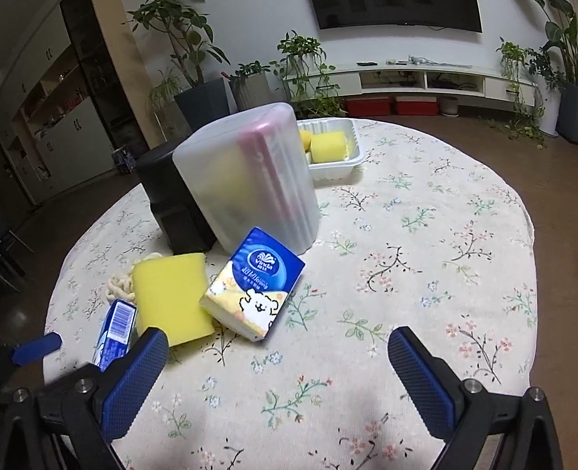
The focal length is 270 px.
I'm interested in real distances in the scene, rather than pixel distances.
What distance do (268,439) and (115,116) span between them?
9.474 ft

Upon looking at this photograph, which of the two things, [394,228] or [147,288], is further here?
[394,228]

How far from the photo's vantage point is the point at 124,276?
220 millimetres

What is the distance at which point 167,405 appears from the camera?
15.3 centimetres

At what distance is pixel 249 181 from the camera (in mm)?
204

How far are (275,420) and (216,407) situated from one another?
42 millimetres

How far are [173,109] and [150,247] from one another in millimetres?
2267

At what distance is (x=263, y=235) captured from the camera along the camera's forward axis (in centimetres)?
21.0

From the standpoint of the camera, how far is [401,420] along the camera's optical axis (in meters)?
0.120

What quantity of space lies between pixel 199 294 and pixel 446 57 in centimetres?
236.9

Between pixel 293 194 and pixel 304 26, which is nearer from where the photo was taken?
pixel 293 194

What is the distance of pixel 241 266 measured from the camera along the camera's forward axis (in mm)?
187

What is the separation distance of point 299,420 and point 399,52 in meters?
2.286

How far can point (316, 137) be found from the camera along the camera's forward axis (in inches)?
15.67

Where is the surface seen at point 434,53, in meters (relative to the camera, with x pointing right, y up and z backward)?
(1.150, 1.439, -1.514)

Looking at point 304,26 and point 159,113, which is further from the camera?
point 159,113

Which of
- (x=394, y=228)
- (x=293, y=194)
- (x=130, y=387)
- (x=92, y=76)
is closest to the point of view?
(x=130, y=387)

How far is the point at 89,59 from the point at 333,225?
2932 millimetres

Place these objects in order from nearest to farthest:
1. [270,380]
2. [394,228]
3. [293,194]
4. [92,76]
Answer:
[270,380]
[293,194]
[394,228]
[92,76]

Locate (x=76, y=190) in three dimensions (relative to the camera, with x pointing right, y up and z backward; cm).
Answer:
(-275.9, 64.3, -266.4)

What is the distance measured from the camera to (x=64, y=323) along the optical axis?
0.240 metres

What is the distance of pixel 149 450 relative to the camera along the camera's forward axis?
0.401 ft

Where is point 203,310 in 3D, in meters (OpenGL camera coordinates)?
(-0.063, -0.055, -0.185)
